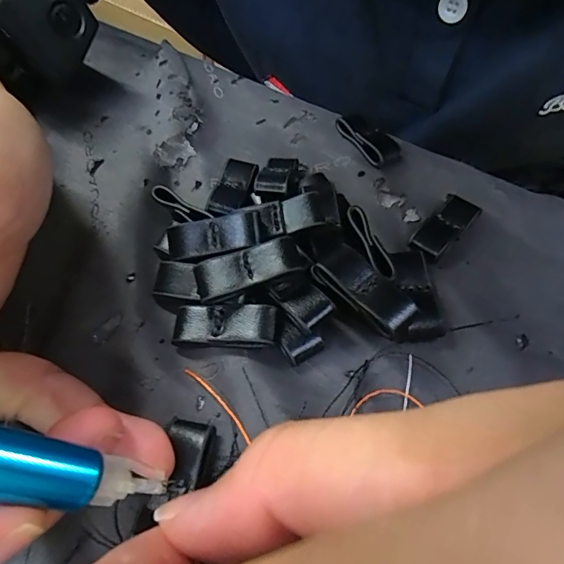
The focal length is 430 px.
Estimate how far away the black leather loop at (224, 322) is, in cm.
11.4
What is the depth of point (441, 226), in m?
0.135
